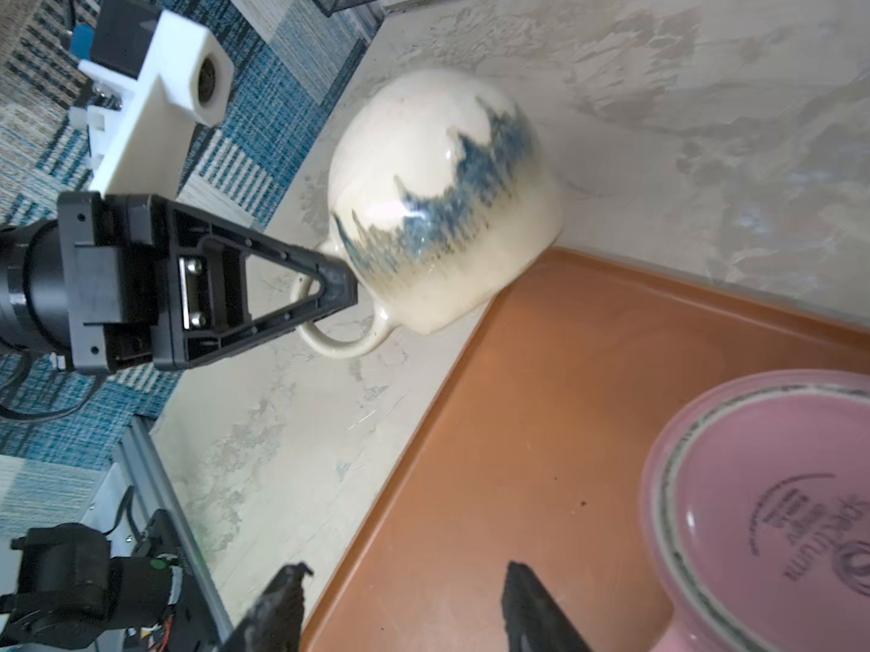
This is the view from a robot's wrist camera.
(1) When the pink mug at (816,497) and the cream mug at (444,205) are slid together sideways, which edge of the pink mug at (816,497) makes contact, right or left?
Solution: left
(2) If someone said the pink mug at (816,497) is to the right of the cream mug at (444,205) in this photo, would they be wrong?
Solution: no
